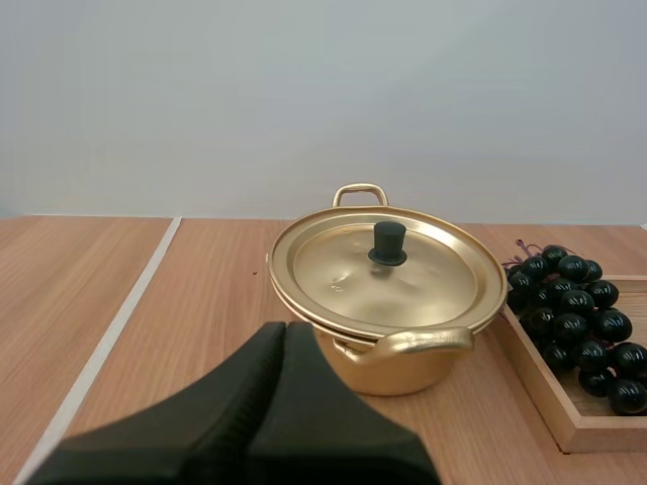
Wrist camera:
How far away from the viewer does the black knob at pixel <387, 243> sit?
27.2 cm.
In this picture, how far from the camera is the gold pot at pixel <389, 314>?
23.9 cm.
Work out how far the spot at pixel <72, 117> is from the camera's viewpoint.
41.4 cm.
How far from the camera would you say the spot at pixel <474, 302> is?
25.4 cm.
